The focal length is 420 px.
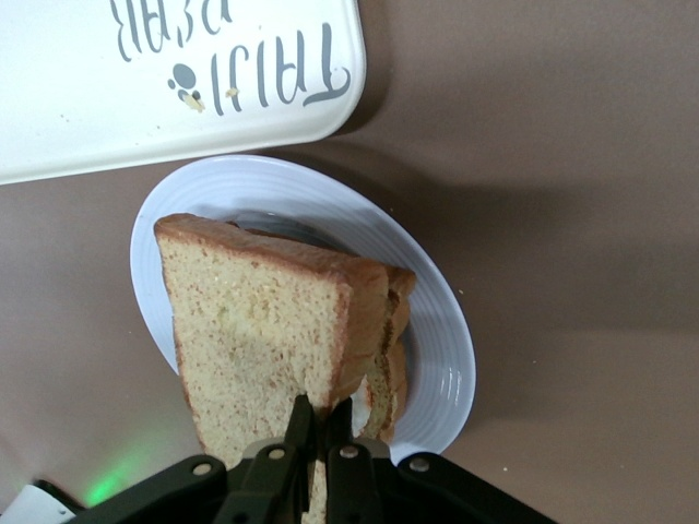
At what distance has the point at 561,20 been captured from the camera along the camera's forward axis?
0.498ft

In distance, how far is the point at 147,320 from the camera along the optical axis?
30.3cm

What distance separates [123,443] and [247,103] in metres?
0.46

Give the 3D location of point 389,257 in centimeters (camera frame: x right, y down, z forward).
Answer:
(1.7, -0.3, 19.5)

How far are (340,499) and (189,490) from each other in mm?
38

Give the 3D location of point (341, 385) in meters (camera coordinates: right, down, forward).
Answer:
(-0.004, 0.042, 0.145)

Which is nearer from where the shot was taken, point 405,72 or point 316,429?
point 316,429

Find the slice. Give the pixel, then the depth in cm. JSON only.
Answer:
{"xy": [257, 329], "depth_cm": 15.8}

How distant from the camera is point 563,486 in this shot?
10.12 inches

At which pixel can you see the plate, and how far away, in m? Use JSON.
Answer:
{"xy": [442, 349], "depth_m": 0.208}

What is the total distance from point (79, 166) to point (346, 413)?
10.28 inches

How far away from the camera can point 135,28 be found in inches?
8.75

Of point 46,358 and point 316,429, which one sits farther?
point 46,358

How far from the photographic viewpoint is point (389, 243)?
0.625 ft

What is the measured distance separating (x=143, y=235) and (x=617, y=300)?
264mm

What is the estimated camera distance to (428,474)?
104 mm

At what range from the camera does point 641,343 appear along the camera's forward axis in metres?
0.20

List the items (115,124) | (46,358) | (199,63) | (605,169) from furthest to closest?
(46,358) → (115,124) → (199,63) → (605,169)

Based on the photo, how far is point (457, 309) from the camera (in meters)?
0.19
